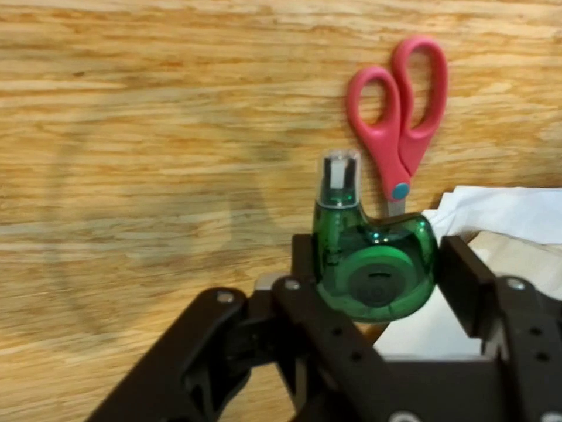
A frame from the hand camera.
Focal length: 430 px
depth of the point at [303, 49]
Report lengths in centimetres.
17.1 centimetres
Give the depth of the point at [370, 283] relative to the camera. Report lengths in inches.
6.2 inches
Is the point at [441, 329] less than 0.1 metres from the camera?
nope
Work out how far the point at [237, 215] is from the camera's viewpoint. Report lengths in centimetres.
20.6 centimetres
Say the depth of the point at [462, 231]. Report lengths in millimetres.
252 millimetres
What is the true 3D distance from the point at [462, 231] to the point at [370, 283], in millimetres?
122 millimetres
